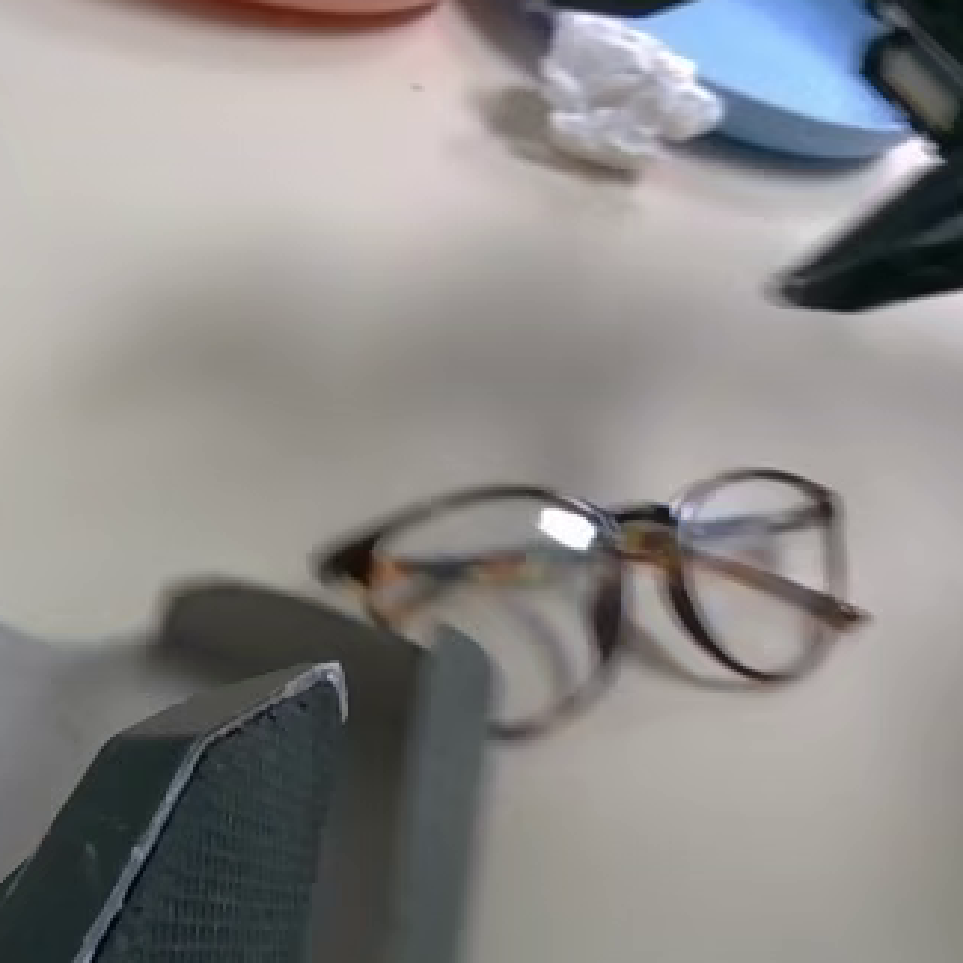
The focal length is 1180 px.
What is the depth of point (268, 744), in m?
0.087
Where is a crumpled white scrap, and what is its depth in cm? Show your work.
Location: (616, 87)
Endpoints: (542, 70), (710, 130)
Apparent span = sqrt((710 - 542)^2 + (130 - 70)^2) = 178 px
Physical span ≈ 6.0 cm
Depth = focal length * physical span / apparent span = 1180 * 6.0 / 178 = 39.8 cm
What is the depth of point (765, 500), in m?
0.304
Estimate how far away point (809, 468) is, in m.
0.322
